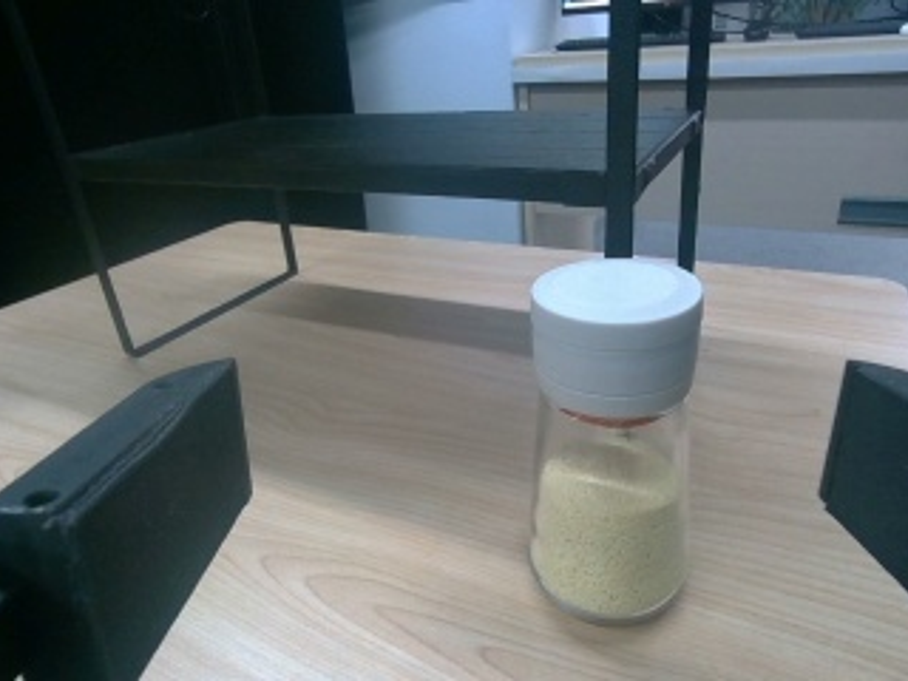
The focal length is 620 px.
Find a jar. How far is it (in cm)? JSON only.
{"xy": [614, 305], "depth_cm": 21.3}
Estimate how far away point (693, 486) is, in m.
0.350
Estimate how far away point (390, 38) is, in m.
1.775
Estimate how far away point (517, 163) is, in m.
0.314
